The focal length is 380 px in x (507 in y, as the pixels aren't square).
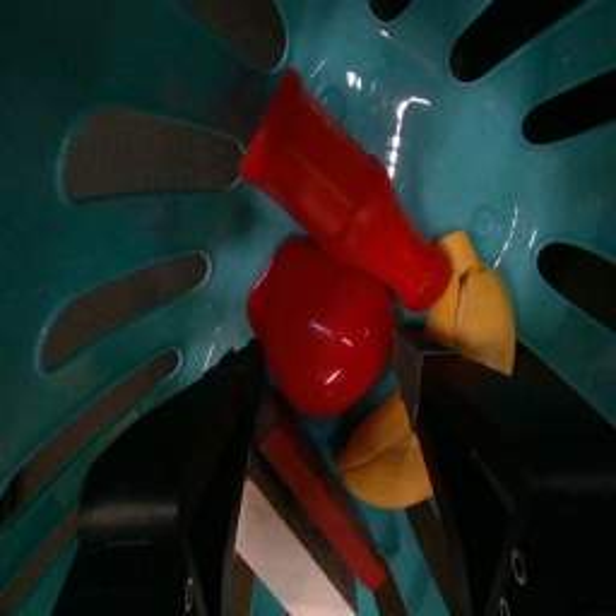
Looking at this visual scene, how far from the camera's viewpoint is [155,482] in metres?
0.071

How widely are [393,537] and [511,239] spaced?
111 millimetres

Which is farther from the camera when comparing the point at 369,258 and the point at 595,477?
the point at 369,258

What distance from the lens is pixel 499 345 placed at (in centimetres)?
13.7

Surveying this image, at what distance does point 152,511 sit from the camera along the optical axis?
70 millimetres

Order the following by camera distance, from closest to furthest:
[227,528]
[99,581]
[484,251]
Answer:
1. [99,581]
2. [227,528]
3. [484,251]

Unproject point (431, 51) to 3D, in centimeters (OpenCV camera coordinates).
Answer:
(4.1, -6.4, 12.5)

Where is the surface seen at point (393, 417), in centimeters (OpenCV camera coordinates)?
(3.3, 3.3, 15.1)

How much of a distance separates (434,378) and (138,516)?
0.080m

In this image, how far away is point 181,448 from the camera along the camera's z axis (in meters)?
0.079

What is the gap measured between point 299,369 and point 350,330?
2.1 cm

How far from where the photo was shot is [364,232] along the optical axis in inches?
4.69

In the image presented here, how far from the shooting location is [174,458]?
0.249ft

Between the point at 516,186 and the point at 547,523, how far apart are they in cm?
10.0

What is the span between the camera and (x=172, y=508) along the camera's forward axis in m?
0.070

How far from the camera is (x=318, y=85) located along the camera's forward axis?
131mm

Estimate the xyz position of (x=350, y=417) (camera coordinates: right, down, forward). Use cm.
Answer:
(1.8, 3.7, 16.7)

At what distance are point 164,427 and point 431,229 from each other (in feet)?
0.360

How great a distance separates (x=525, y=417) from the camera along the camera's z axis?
0.081 metres

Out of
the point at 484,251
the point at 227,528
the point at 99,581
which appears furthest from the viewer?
the point at 484,251

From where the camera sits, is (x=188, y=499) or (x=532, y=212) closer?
(x=188, y=499)

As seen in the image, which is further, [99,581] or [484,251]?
[484,251]
